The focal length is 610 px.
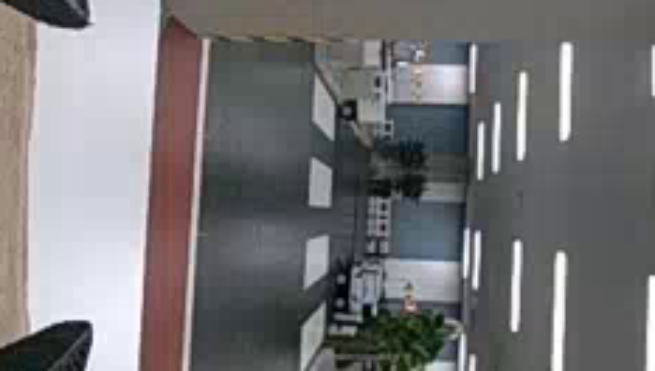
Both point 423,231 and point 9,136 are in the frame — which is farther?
point 423,231

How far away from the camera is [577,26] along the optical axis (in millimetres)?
2546

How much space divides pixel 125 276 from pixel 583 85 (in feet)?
19.540

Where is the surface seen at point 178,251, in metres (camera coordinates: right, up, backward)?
(-0.749, -0.331, -3.081)

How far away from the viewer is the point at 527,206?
26.944 ft

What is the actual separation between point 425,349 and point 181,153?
6971mm

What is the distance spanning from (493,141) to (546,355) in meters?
4.656

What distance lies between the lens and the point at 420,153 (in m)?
11.355

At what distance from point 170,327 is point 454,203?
8812 mm

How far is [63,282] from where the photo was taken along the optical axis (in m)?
0.475

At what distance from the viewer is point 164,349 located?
9.848 ft

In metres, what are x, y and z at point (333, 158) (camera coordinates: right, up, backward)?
(0.078, 0.377, -8.535)

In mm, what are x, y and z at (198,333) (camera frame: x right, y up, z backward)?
(-719, -820, -3416)

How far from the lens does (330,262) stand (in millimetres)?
8729

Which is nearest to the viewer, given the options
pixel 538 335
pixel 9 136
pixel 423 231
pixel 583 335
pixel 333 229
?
pixel 9 136

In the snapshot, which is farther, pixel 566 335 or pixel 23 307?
pixel 566 335

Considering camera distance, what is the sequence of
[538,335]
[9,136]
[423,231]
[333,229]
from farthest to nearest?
[423,231] > [333,229] > [538,335] > [9,136]

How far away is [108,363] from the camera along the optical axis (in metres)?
0.553

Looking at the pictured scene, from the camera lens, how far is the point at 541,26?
257.1cm

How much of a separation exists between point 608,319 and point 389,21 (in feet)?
11.290

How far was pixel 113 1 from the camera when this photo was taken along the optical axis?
52.3 cm

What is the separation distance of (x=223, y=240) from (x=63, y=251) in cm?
337.1

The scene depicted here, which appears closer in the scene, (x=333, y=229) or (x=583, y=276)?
(x=583, y=276)
